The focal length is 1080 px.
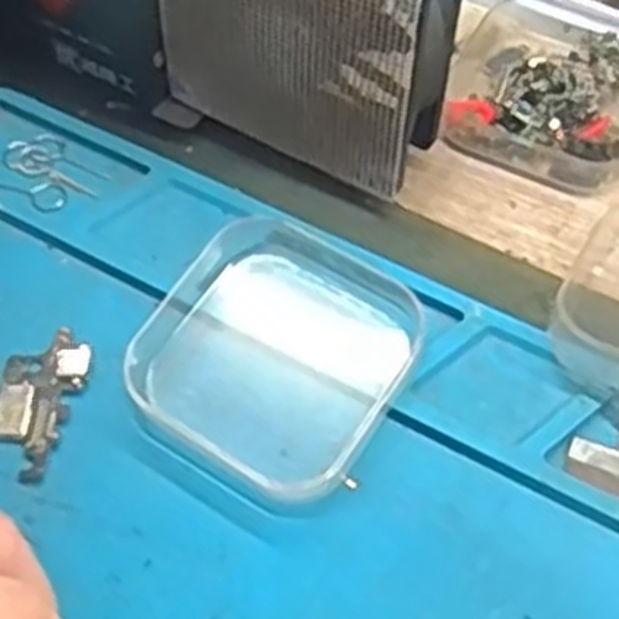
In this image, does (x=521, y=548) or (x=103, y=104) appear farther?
(x=103, y=104)

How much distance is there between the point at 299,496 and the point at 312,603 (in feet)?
0.086

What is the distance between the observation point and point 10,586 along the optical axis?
196 mm

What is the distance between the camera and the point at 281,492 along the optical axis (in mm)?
267

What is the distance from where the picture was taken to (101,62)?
0.322m

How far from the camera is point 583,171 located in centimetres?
32.8

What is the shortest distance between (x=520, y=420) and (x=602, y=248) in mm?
64

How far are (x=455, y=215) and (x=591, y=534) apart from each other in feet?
0.339

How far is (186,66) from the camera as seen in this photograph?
31.4 cm

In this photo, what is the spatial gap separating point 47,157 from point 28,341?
67mm

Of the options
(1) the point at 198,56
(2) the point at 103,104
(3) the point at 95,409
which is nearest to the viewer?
(3) the point at 95,409

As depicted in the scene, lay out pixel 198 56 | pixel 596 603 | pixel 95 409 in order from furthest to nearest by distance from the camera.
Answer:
pixel 198 56
pixel 95 409
pixel 596 603

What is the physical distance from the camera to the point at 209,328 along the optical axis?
0.292 metres

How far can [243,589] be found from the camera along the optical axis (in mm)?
255

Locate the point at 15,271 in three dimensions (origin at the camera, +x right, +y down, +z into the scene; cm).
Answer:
(-8.4, -1.1, 30.4)

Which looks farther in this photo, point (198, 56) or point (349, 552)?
point (198, 56)

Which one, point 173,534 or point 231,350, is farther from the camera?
point 231,350

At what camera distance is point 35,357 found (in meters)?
0.287

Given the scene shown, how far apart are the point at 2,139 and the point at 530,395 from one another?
17.8 centimetres

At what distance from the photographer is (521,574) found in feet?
0.839

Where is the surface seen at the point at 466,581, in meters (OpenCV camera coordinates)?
(0.036, 0.062, 0.255)

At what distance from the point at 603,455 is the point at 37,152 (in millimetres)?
186

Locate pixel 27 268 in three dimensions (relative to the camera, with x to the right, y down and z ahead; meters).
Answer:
(-0.080, -0.012, 0.305)
